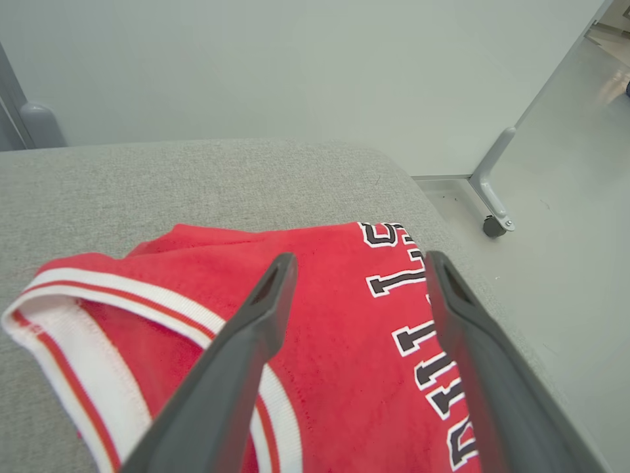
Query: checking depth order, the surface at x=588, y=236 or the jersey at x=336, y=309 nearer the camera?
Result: The jersey at x=336, y=309.
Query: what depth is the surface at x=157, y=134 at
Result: 57.8 cm.
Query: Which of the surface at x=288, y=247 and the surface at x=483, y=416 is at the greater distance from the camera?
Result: The surface at x=288, y=247.
